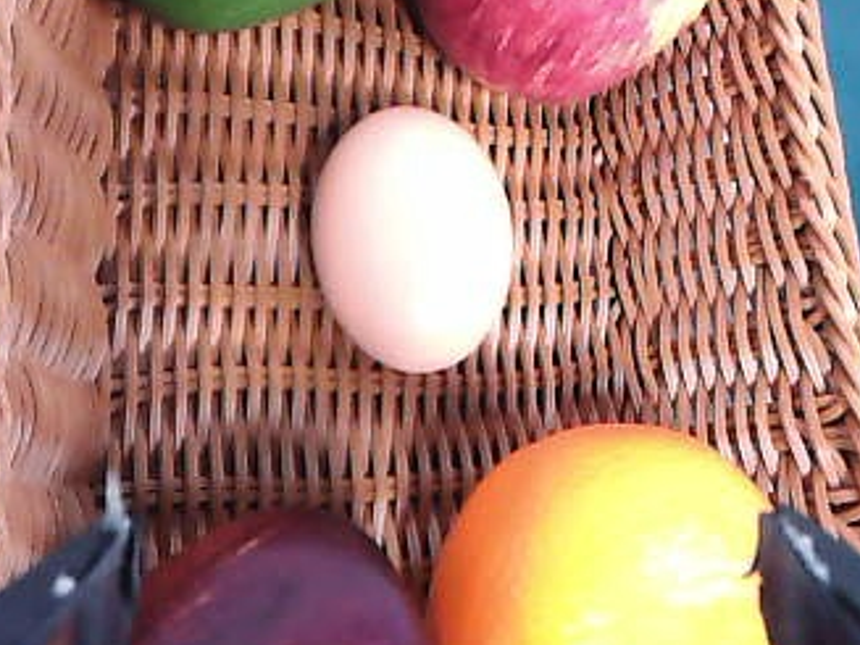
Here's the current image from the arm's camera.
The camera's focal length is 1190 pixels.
Relative position in the image: is the basket at (19, 156) right or left of the egg? -> Left.
Would the gripper, opening to 29 mm, be wide enough for the egg? -> No.
